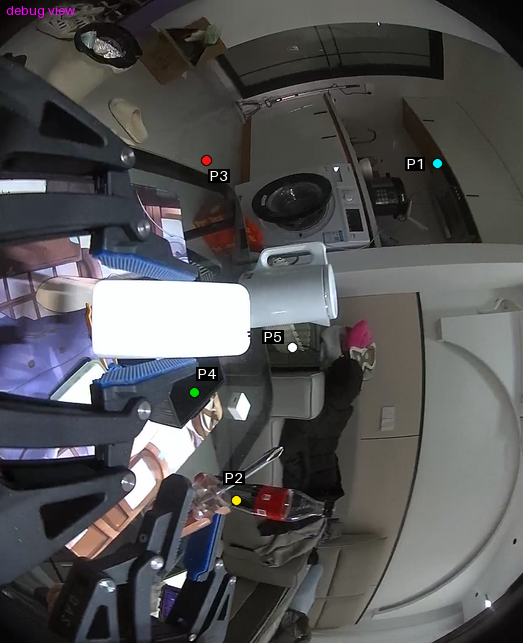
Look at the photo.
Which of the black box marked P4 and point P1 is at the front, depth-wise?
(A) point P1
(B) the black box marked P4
(B) the black box marked P4

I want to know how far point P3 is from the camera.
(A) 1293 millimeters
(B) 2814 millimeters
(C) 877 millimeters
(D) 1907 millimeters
(A) 1293 millimeters

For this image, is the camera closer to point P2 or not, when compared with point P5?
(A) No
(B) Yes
(B) Yes

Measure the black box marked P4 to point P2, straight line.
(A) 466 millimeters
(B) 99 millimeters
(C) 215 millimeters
(C) 215 millimeters

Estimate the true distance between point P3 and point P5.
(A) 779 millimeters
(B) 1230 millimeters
(B) 1230 millimeters

